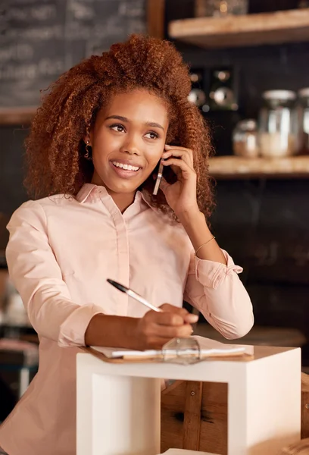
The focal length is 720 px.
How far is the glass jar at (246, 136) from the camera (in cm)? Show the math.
Edges: (243, 120), (246, 157)
Actual size ≈ 14.2 cm
Apparent size = √((246 − 243)² + (157 − 120)²) = 37 px
Distance = focal length × actual size / apparent size = 720 × 14.2 / 37 = 276.3 cm
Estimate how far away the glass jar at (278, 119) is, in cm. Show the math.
Edges: (279, 89), (277, 157)
Actual size ≈ 25.2 cm
Apparent size = √((279 − 277)² + (157 − 89)²) = 68 px
Distance = focal length × actual size / apparent size = 720 × 25.2 / 68 = 266.8 cm
